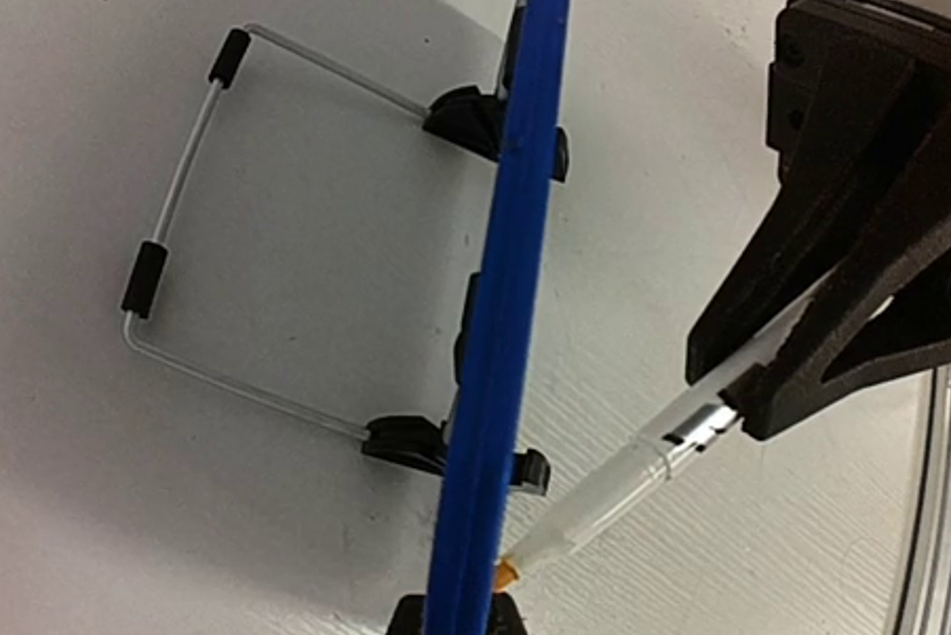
What lateral correction lines the TCP up with the marker near (688, 425)?
36 mm to the right

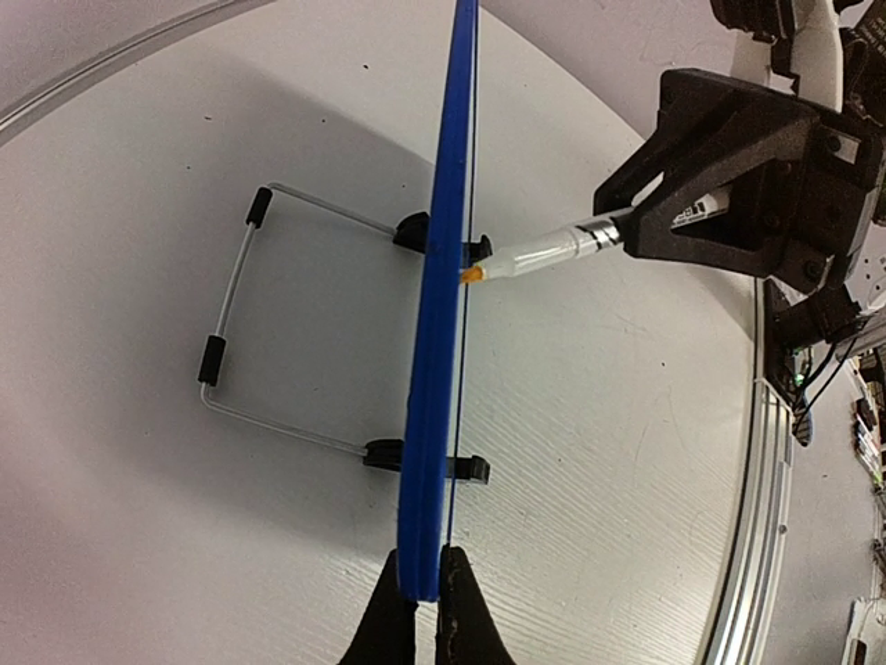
What lateral correction lines the TCP up with the marker near (583, 238)?
42 mm to the right

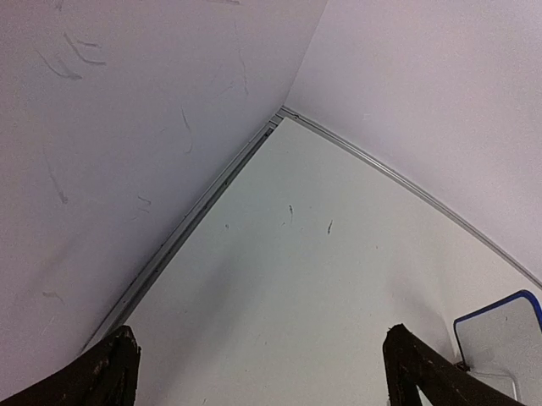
What lateral correction lines the TCP up with the whiteboard near (315, 254)?
68 mm to the right

